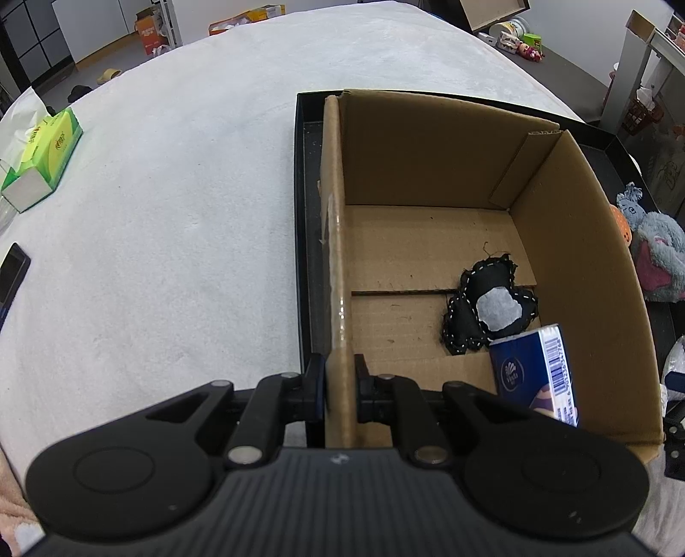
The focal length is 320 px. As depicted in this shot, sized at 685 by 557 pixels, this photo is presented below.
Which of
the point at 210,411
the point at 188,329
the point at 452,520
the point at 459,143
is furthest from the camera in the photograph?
the point at 188,329

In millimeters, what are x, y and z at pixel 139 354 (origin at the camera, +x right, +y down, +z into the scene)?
(-141, 48, 190)

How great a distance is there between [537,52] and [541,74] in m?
0.112

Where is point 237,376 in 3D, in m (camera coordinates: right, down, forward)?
(-0.064, 0.057, 0.186)

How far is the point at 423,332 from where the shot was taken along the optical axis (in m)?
0.190

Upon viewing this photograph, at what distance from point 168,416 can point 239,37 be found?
587mm

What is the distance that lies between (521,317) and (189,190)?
11.00 inches

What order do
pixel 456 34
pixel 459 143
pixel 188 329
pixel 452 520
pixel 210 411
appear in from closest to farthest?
pixel 452 520, pixel 210 411, pixel 459 143, pixel 188 329, pixel 456 34

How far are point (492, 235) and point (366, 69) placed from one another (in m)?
0.294

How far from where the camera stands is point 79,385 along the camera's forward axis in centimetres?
17.7

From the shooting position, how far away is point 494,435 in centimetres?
6.1

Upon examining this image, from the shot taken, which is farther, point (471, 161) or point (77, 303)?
point (77, 303)

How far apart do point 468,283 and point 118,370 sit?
248 mm

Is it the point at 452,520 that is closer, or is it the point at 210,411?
the point at 452,520

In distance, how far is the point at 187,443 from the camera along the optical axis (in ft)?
0.189

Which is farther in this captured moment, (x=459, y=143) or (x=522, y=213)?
(x=522, y=213)

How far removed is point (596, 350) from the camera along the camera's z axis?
135 millimetres

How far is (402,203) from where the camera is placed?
0.217 meters

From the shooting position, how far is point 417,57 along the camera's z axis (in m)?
0.370

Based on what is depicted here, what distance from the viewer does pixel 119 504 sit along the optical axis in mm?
37

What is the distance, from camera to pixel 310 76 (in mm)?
340

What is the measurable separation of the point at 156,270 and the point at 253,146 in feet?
0.479

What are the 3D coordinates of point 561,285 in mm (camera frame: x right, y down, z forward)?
(143, 0, 169)
